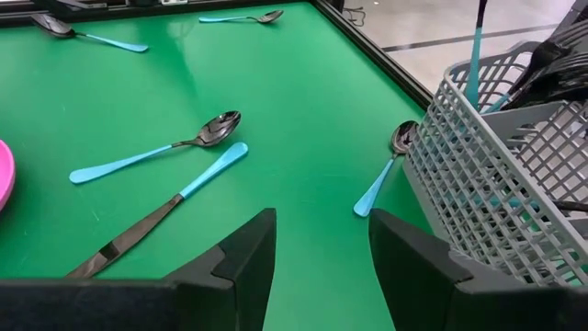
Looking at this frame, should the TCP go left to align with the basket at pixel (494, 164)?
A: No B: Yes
A
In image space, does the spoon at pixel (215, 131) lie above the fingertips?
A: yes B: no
A
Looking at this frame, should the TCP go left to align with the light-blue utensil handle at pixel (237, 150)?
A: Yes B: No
A
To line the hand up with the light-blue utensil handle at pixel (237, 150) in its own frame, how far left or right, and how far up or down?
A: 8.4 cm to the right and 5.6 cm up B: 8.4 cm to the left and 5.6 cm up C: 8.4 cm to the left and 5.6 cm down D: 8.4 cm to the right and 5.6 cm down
C
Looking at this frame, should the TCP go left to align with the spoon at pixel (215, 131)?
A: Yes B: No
A
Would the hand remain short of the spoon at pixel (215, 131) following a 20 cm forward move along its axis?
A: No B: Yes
B
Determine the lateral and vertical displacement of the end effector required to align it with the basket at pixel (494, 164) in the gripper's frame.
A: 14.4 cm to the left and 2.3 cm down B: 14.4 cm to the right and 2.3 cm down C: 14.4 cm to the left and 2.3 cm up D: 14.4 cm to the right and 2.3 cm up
B
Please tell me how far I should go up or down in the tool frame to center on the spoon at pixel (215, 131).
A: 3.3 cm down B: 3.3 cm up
A
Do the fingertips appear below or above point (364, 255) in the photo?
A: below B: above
B
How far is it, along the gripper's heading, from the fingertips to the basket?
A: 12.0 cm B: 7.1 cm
A
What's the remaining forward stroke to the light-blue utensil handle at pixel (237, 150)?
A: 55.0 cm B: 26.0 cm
B
